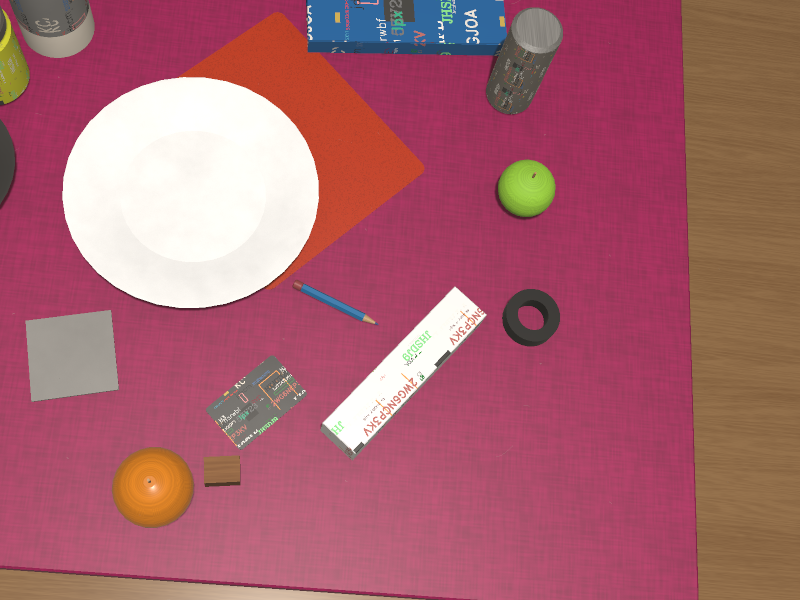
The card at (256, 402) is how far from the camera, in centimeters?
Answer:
101.9 cm
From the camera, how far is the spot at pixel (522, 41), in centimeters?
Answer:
103.2 cm
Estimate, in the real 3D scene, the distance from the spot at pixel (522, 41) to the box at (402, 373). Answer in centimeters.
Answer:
35.0 cm
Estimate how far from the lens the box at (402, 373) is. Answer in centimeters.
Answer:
100.8 cm
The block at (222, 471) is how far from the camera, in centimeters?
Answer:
97.2 cm
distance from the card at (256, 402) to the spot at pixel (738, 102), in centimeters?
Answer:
142.0 cm
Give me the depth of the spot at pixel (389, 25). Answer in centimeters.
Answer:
114.6 cm
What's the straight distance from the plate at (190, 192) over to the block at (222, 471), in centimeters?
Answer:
29.5 cm
